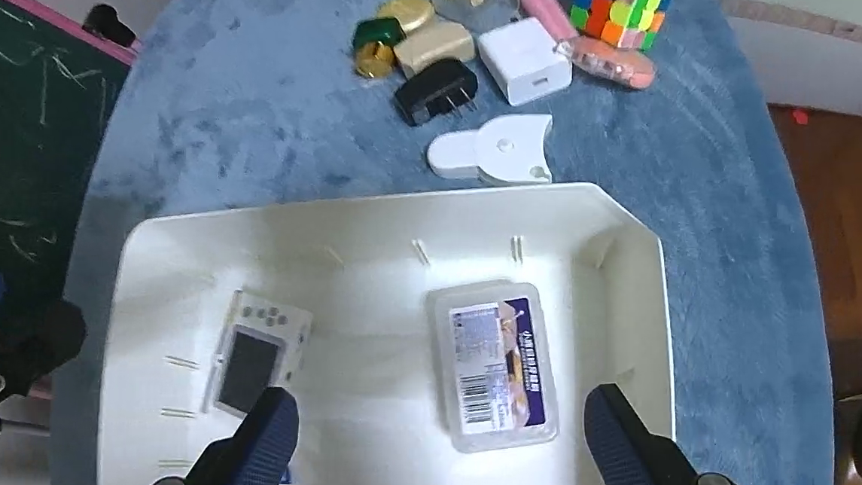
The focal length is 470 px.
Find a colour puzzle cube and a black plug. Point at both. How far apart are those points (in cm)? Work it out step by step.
Colour puzzle cube: at (621, 9), depth: about 28.8 cm
Black plug: at (437, 92), depth: about 32.1 cm
Offset in the image plane: about 15.1 cm
Depth offset = 32.1 - 28.8 = 3.3 cm
Straight-line distance = sqrt(offset in the image plane^2 + depth offset^2) = sqrt(15.1^2 + 3.3^2) = 15.5 cm
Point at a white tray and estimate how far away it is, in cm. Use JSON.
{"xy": [150, 265], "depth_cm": 27.1}
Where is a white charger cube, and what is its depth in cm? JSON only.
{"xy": [523, 62], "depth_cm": 31.0}
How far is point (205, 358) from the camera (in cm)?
31.2
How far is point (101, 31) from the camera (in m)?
0.507
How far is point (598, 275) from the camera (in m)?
0.280
